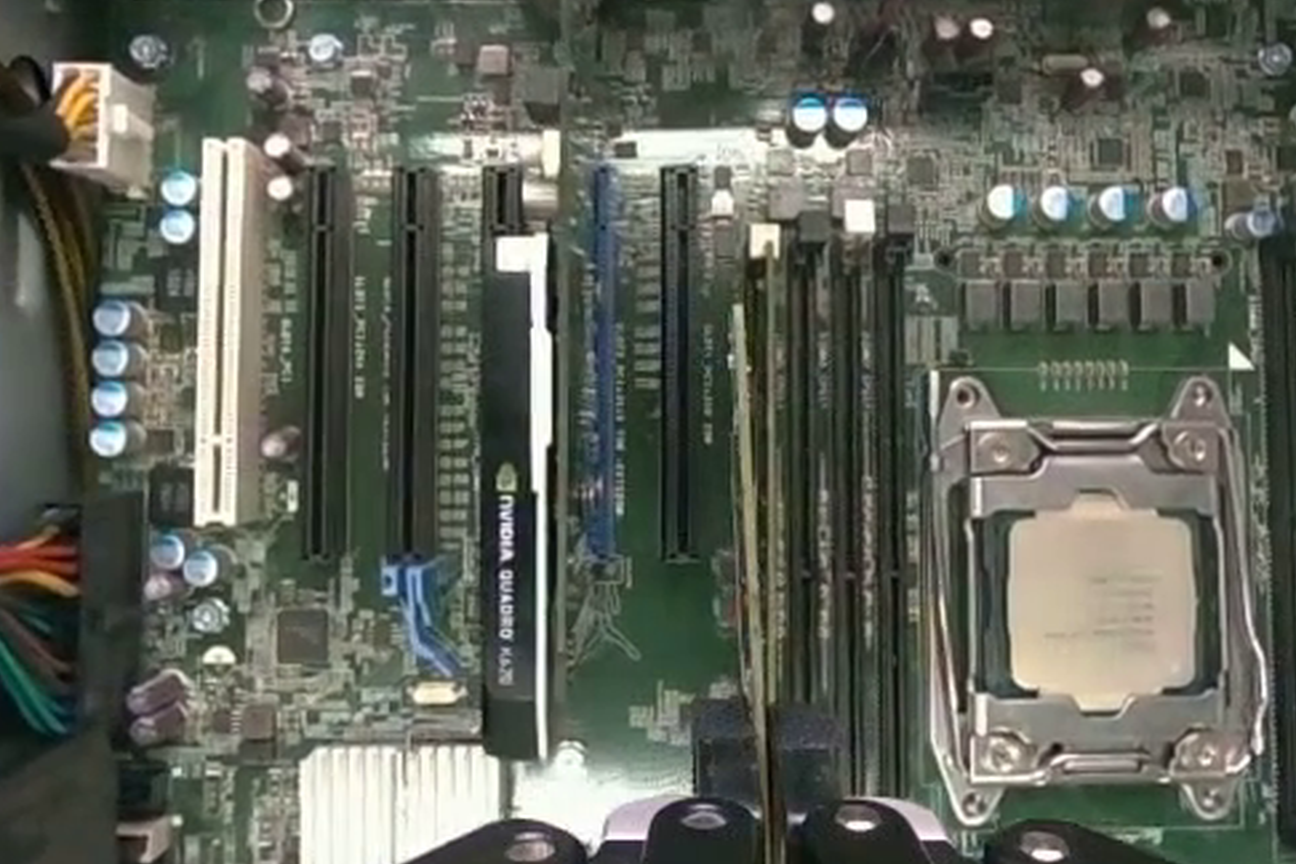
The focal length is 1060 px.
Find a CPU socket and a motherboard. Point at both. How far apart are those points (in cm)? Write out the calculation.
CPU socket: at (1097, 654), depth ≈ 23.9 cm
Motherboard: at (788, 340), depth ≈ 24.6 cm
Offset across the image ≈ 10.0 cm
Depth offset = 24.6 - 23.9 = 0.7 cm
Distance = √(offset across the image² + depth offset²) = √(10.0² + 0.7²) = 10.0 cm
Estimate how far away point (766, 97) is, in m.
0.252
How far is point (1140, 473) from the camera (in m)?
0.242
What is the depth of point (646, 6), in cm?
25.2
